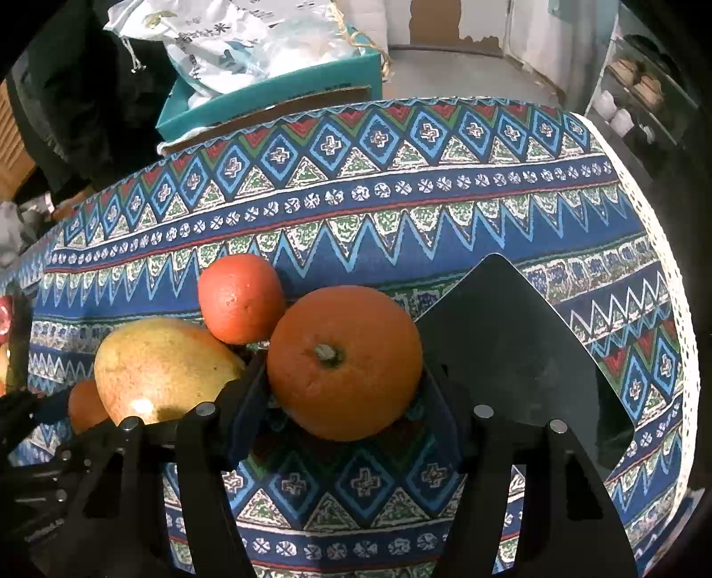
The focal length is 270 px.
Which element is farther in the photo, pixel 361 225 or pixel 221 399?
pixel 361 225

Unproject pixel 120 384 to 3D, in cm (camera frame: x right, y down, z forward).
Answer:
(-8.9, 3.9, 7.7)

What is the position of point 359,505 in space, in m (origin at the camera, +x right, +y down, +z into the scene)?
(0.008, 0.108, 0.104)

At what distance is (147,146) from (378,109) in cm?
67.3

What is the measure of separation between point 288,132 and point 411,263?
0.431ft

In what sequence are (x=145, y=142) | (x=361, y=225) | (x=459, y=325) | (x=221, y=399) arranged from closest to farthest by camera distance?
(x=221, y=399) < (x=459, y=325) < (x=361, y=225) < (x=145, y=142)

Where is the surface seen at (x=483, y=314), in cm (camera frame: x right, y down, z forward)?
(7.1, 1.4, 12.7)

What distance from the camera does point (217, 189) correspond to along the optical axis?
178 millimetres

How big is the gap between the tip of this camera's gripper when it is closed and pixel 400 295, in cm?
4.7

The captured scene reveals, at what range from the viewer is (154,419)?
0.077 metres

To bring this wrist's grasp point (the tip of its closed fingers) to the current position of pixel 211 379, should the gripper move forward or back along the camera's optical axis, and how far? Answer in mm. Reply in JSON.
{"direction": "back", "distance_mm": 33}

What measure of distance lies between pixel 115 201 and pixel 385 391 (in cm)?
28.7

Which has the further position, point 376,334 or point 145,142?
point 145,142

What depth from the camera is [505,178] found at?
0.516ft

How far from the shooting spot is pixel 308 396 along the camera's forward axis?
0.281 ft

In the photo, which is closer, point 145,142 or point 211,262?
point 211,262

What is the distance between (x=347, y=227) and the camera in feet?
0.534

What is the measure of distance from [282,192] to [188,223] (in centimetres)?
7.6

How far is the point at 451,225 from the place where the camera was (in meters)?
0.155

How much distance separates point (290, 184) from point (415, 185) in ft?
0.270

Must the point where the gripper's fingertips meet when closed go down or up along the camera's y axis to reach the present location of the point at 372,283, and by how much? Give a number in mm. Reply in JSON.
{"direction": "up", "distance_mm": 38}

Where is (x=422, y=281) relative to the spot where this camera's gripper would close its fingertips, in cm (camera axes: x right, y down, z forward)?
(4.2, -4.0, 1.8)

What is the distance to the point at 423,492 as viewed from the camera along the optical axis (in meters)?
0.103

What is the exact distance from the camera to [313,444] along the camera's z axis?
0.122 m

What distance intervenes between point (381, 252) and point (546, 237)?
111mm

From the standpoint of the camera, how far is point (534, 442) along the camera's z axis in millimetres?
59

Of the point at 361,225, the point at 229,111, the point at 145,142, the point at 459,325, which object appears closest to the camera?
the point at 459,325
